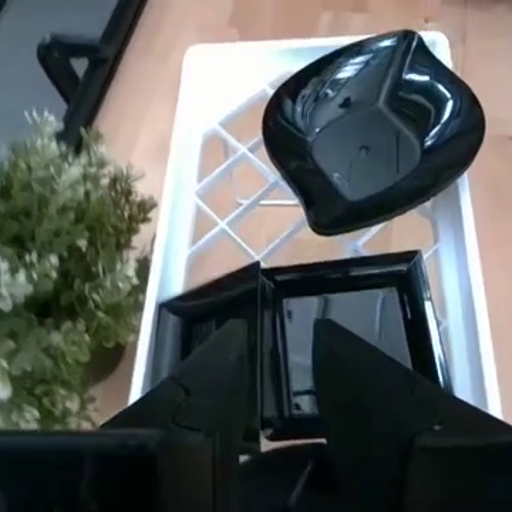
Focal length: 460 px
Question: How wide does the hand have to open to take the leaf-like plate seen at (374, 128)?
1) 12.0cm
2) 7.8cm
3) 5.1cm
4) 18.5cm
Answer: 2)

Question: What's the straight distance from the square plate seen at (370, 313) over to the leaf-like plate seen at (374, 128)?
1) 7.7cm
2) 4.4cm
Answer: 1)

